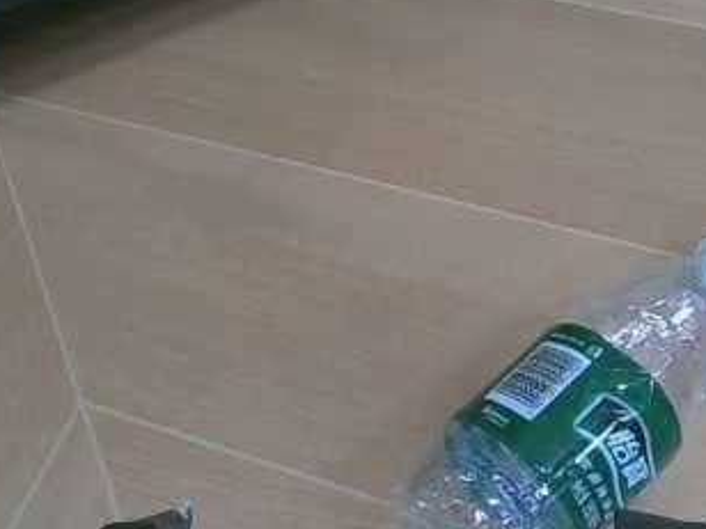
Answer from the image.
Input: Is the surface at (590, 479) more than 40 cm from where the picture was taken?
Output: No
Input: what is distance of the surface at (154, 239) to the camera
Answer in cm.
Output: Around 40.4 cm.
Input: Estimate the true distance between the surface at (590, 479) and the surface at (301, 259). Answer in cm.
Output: It comes to 16.7 cm.
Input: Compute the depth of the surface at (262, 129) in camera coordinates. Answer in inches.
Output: Approximately 17.1 in.
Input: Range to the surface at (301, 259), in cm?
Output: Approximately 39.0 cm.
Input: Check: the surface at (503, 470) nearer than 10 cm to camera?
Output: No
